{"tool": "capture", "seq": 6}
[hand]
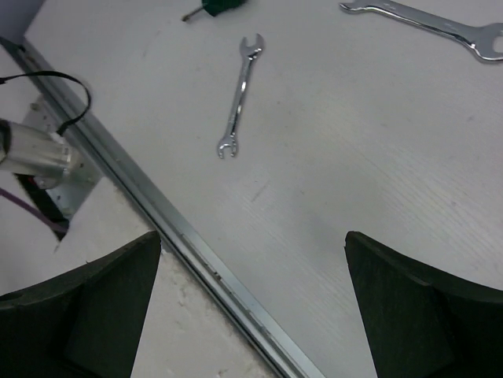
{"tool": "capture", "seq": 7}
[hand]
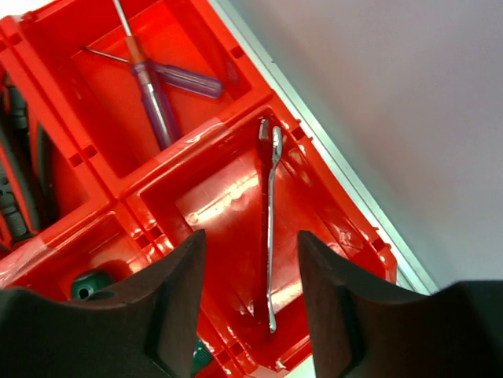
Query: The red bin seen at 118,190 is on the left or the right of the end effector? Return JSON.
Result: {"value": "left"}
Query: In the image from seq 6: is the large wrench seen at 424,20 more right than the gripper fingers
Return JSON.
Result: {"value": true}
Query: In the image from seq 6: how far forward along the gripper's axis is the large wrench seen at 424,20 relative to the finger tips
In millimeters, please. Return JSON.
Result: {"value_mm": 237}
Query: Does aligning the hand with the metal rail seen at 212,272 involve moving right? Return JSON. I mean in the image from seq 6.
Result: {"value": false}
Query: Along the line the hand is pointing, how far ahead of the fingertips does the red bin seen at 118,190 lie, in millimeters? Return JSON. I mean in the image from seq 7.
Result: {"value_mm": 45}
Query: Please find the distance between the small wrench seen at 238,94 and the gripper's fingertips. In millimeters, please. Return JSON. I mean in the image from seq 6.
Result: {"value_mm": 251}
